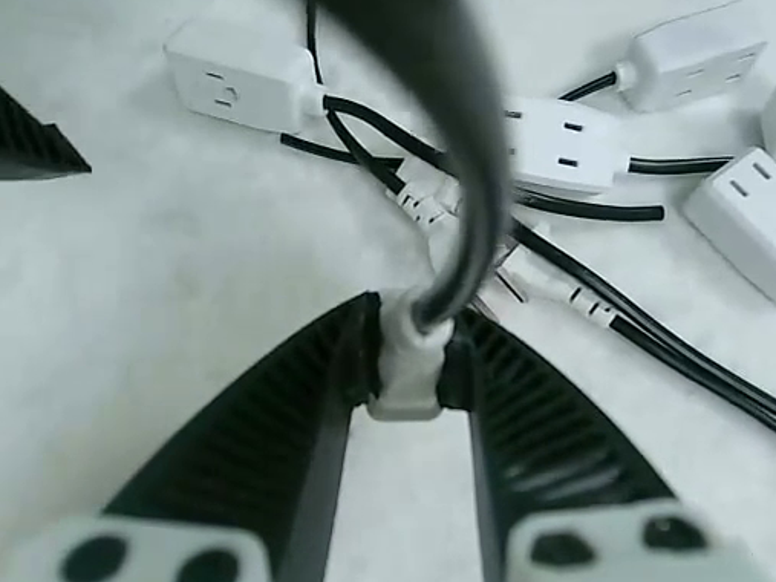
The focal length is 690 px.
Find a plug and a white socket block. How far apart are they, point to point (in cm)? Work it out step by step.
Plug: at (245, 77), depth ≈ 22.5 cm
White socket block: at (756, 215), depth ≈ 21.9 cm
Gap in the image plane ≈ 16.9 cm
Depth gap = 22.5 - 21.9 = 0.6 cm
Total distance = √(gap in the image plane² + depth gap²) = √(16.9² + 0.6²) = 16.9 cm
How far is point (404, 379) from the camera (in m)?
0.122
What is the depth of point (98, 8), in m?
0.270
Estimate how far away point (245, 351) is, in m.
0.209
